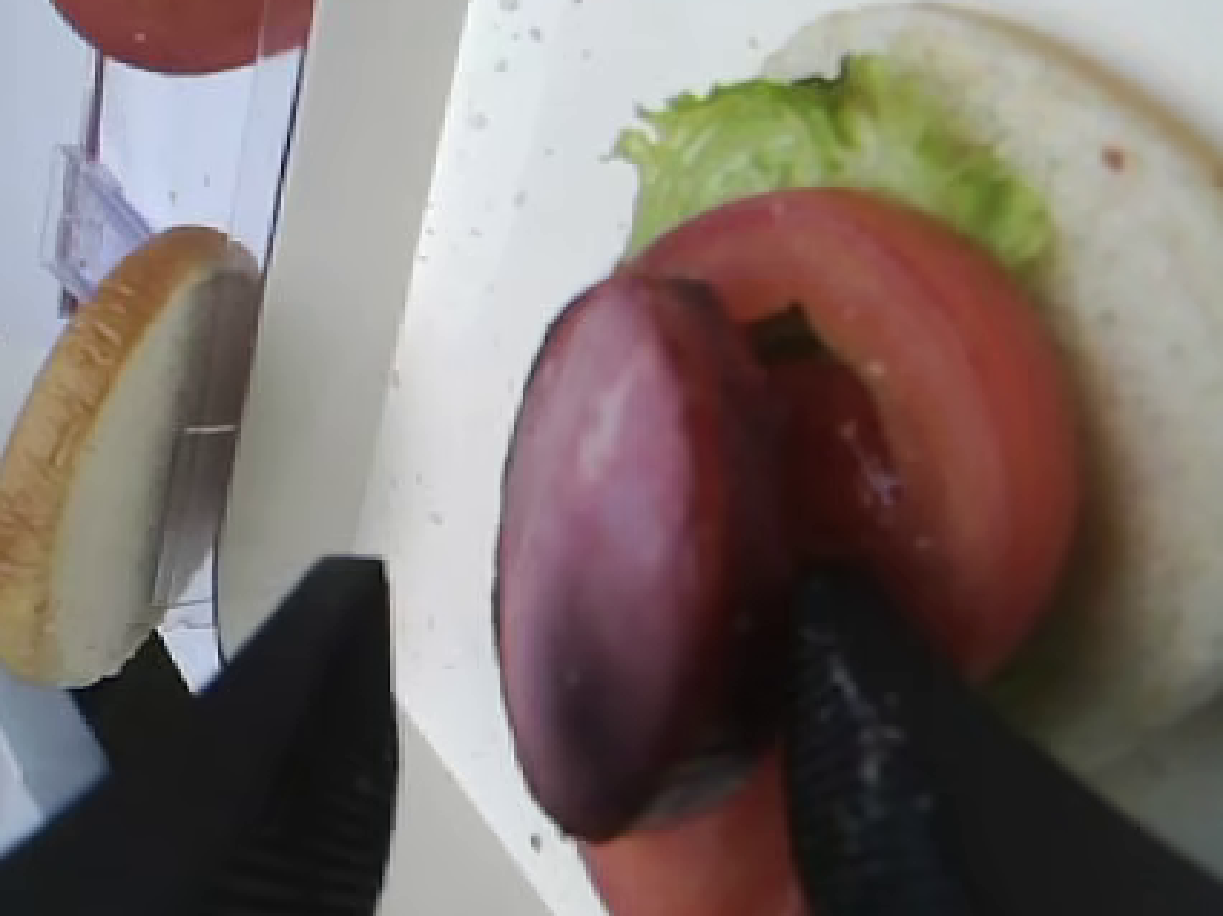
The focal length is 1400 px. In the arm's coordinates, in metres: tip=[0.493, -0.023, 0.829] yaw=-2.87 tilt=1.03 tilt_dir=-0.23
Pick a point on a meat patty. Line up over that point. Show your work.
Meat patty: at (644, 555)
Where the gripper would land: (593, 668)
Gap right in the picture ≈ 0.008 m
Gap up in the picture ≈ 0.010 m
Picture right, in the arm's axes = (cos(yaw), sin(yaw)) = (cos(-2.87), sin(-2.87)) = (-0.963, -0.268)
Picture up, in the arm's axes = (-sin(yaw), cos(yaw)) = (0.268, -0.963)
Move = gap right · picture right + gap up · picture up = 0.008 · (-0.963, -0.268) + 0.010 · (0.268, -0.963) = (-0.005, -0.012) m
Goal = tip + move = (0.493, -0.023) + (-0.005, -0.012) = (0.488, -0.035) m
Length of the move = √((-0.005)² + (-0.012)²) = 0.013 m
Lined up already (within 0.02 m)? 0.013 < 0.02, so yes
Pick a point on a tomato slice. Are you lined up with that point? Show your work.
Tomato slice: at (931, 414)
Where the gripper would land: (593, 668)
Gap right in the picture ≈ 0.016 m
Gap up in the picture ≈ 0.021 m
Picture right, in the arm's axes = (cos(yaw), sin(yaw)) = (cos(-2.87), sin(-2.87)) = (-0.963, -0.268)
Picture up, in the arm's axes = (-sin(yaw), cos(yaw)) = (0.268, -0.963)
Move = gap right · picture right + gap up · picture up = 0.016 · (-0.963, -0.268) + 0.021 · (0.268, -0.963) = (-0.010, -0.025) m
Goal = tip + move = (0.493, -0.023) + (-0.010, -0.025) = (0.483, -0.048) m
Length of the move = √((-0.010)² + (-0.025)²) = 0.027 m
Lined up (within 0.02 m)? 0.027 ≥ 0.02, so no
